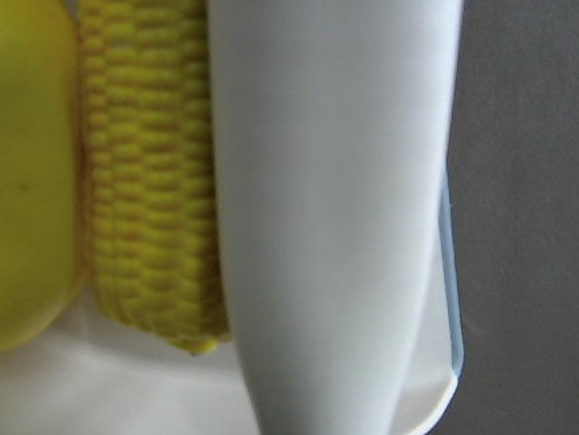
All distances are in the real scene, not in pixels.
- Distance (the spot at (252, 126), the spot at (353, 153)): 1.7 centimetres.
- the spot at (252, 126) camera distance: 9.8 centimetres.
- the spot at (232, 113) distance from viewpoint: 10.0 centimetres.
- estimated depth of the spot at (563, 135): 17.6 centimetres.
- the spot at (353, 153) depth estimate: 9.4 centimetres.
- the spot at (563, 135) / the spot at (135, 105) distance: 12.2 centimetres.
